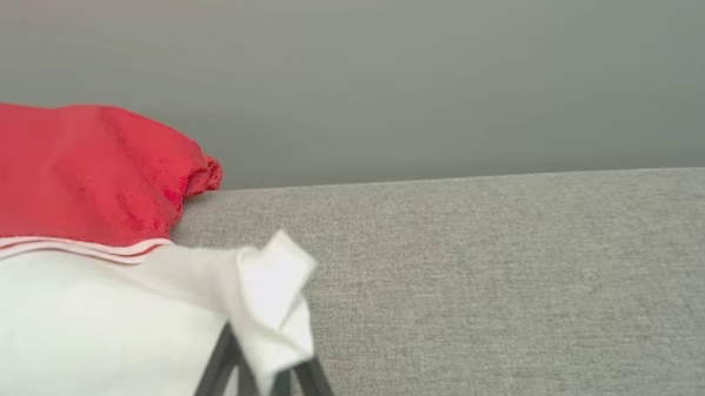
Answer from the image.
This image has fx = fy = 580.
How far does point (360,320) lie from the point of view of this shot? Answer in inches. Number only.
8.1
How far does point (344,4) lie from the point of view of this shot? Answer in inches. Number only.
15.6
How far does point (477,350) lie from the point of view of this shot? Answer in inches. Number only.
7.9
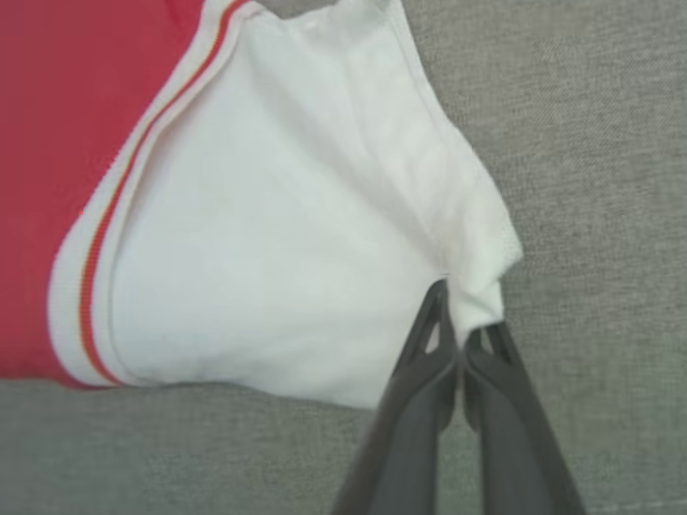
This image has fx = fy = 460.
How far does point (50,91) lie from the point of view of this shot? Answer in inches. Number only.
7.3
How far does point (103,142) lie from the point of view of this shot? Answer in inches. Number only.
6.8
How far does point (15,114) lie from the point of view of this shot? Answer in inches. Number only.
7.5
